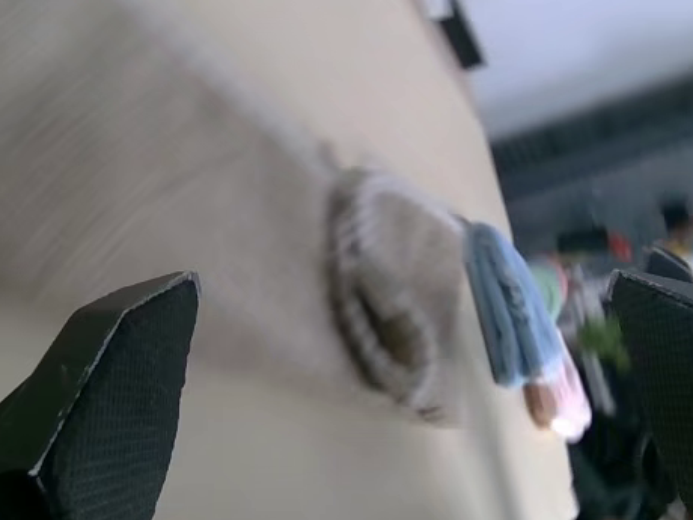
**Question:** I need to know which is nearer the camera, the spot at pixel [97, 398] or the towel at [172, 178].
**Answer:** Between the towel at [172, 178] and the spot at pixel [97, 398], the nearer to the camera turns out to be the spot at pixel [97, 398].

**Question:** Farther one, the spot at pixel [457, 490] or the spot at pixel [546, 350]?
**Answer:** Out of the spot at pixel [457, 490] and the spot at pixel [546, 350], the one further from the camera is the spot at pixel [546, 350].

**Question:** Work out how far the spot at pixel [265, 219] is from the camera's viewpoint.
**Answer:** The spot at pixel [265, 219] appears at a camera distance of 8.4 inches.

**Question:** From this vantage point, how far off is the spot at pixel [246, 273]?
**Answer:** The camera sees the spot at pixel [246, 273] at a depth of 7.7 inches.

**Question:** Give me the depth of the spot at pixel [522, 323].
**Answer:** The z-distance from the camera to the spot at pixel [522, 323] is 22.3 inches.

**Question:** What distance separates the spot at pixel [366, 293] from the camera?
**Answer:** The depth of the spot at pixel [366, 293] is 10.5 inches.

